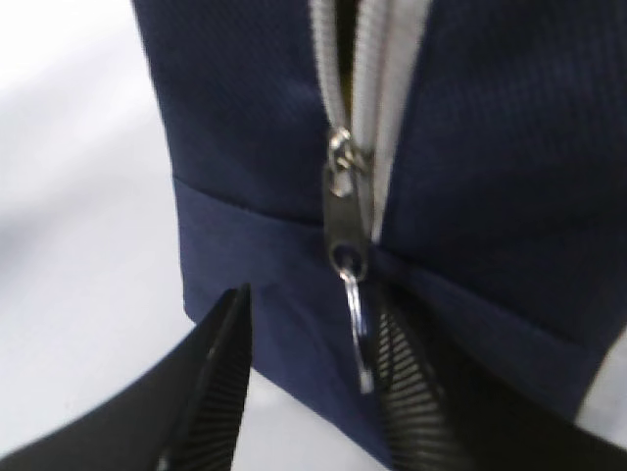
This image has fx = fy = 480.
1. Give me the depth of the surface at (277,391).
The camera is 193 mm from the surface at (277,391).
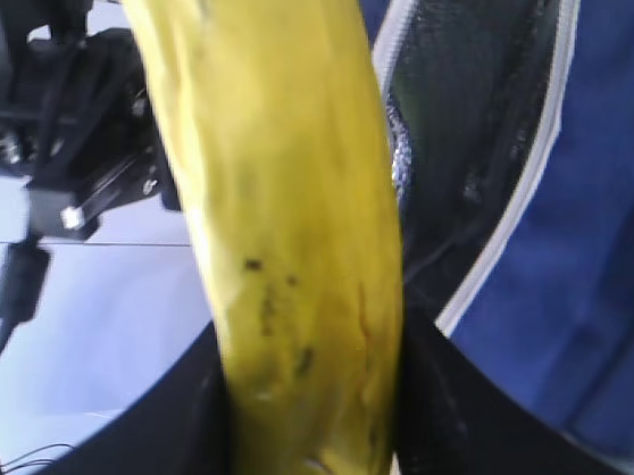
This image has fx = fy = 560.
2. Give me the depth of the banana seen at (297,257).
The camera is 77 mm from the banana seen at (297,257).
